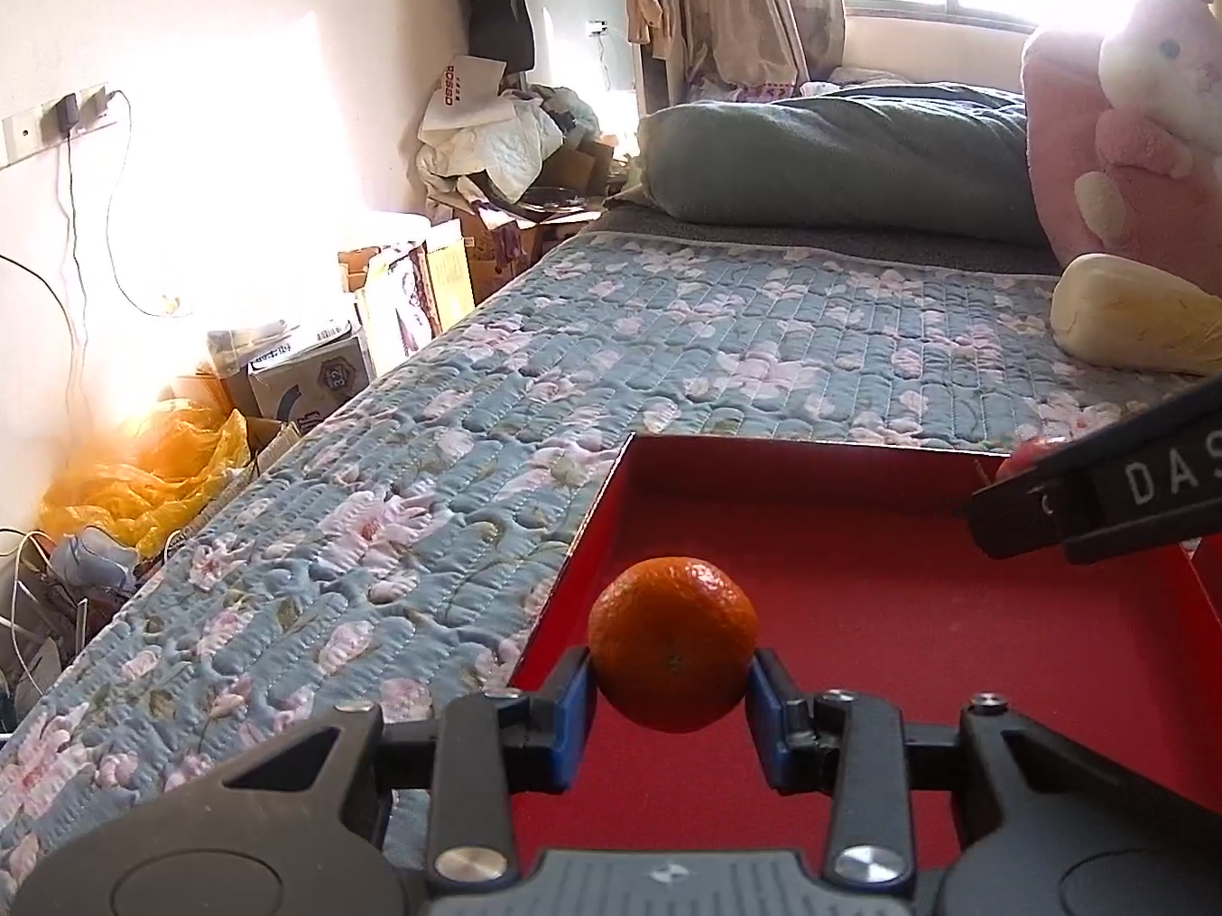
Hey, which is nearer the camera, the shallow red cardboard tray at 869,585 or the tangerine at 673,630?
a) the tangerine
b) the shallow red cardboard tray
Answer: a
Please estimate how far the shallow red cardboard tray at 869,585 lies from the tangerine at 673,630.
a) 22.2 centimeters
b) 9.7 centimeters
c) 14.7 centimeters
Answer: c
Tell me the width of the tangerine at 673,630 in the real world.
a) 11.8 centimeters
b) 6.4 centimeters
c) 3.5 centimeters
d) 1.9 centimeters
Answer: c
